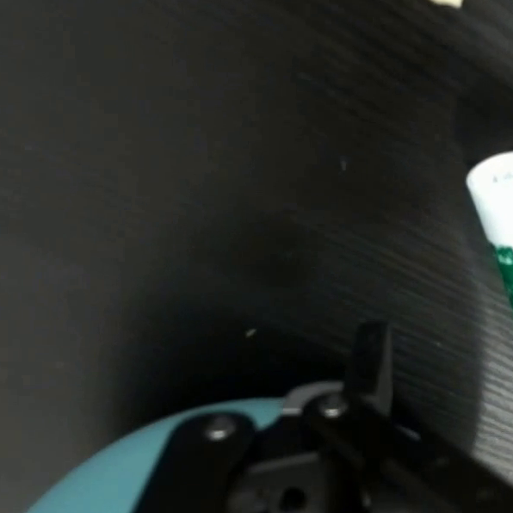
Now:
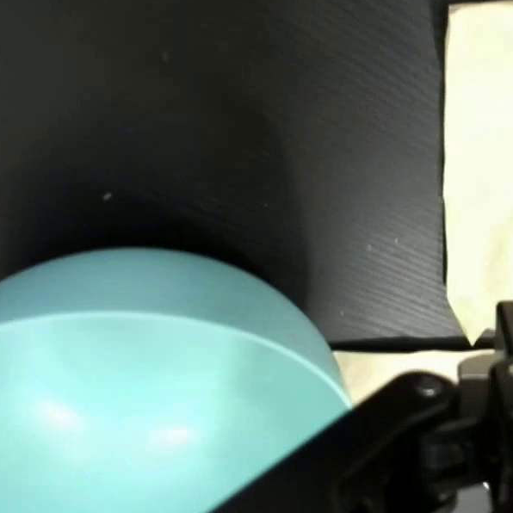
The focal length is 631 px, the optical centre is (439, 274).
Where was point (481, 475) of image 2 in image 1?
on the gripper
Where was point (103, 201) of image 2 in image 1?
[246, 338]
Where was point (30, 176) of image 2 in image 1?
[163, 308]
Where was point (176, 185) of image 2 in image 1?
[333, 319]
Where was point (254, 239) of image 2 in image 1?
[418, 383]
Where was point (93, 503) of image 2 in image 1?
out of view
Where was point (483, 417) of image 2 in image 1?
on the gripper
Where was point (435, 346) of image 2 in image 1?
out of view
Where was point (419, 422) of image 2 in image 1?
on the gripper
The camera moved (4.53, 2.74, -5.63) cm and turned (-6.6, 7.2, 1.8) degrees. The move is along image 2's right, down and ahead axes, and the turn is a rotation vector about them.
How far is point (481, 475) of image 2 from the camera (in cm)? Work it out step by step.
Same point in image 1: it moves with the camera, so can't triangulate
Estimated depth ~ 12.5 cm
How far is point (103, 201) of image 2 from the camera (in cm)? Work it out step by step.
Same point in image 1: (246, 338)
Lens distortion: small
With the camera's turn undone = (246, 338) rotated by (6.6, -7.2, -1.8) degrees = (158, 274)
Disparity in y = 274 - 201 = 73 px
Pixels from centre = 274 - 274 = 0 px
Depth = (focal length * move down - pixels from centre * move ahead) / disparity = (631 * 2.74 - 0 * (-5.63)) / 73 = (1728.94 - 0) / 73 = 1728.94 / 73 = 23.7 cm
